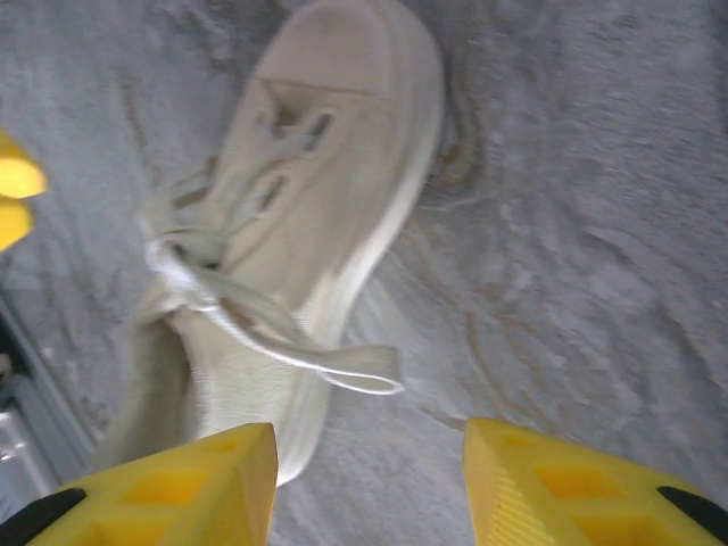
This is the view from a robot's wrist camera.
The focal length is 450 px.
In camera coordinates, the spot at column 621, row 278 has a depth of 175 mm.
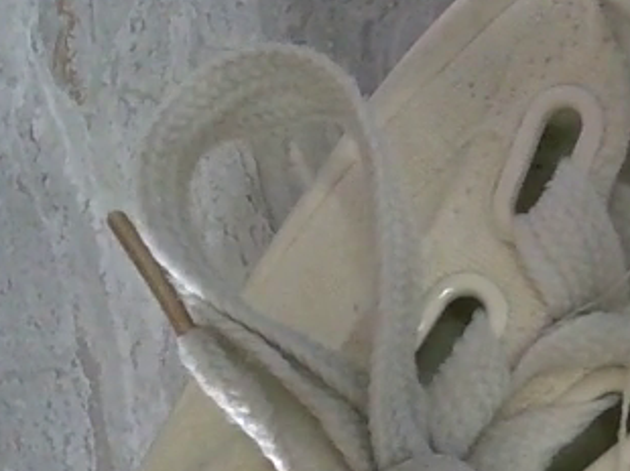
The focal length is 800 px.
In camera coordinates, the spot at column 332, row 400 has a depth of 98 mm.
